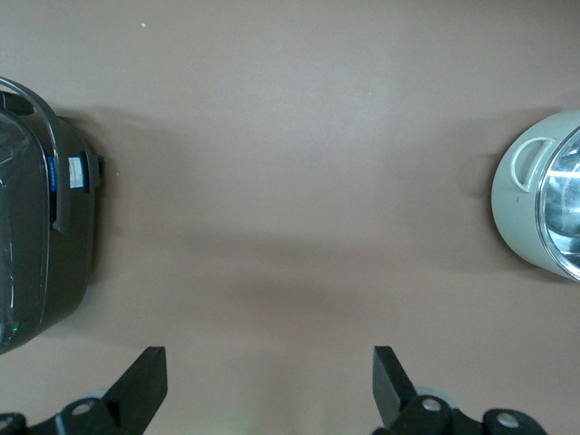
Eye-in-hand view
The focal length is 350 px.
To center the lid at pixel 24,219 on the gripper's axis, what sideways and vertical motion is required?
32.6 centimetres to the left; 4.0 centimetres up

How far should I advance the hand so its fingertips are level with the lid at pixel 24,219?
27.6 centimetres

